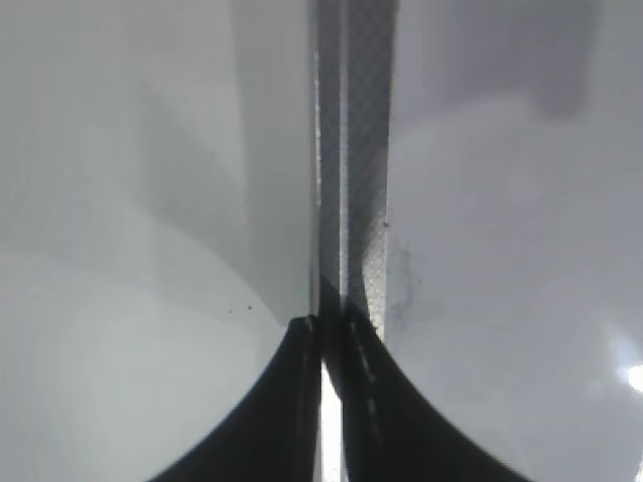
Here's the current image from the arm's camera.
> What's the depth of pixel [13, 377] in this frame in centimeters?
Pixel [13, 377] lies at roughly 12.8cm from the camera.
> Camera distance of pixel [163, 177] in centimeters?
The distance from the camera to pixel [163, 177] is 11.3cm.
> Guess how far pixel [423, 210] is from the lens. Use centimeters.
The camera is separated from pixel [423, 210] by 11.6cm.
> Tell me how far into the scene pixel [242, 446] sits, measured from the camera. Use centimeters.
Pixel [242, 446] lies at roughly 6.9cm from the camera.
> distance from camera to pixel [438, 140] in centimeters?
The photo places pixel [438, 140] at a depth of 11.1cm.
> Distance, pixel [438, 140] to pixel [163, 177] in centimeters?
Straight-line distance, pixel [438, 140] to pixel [163, 177]: 6.3cm.
> Is the separation between pixel [6, 125] and the camera under 25cm? Yes or no?
Yes.
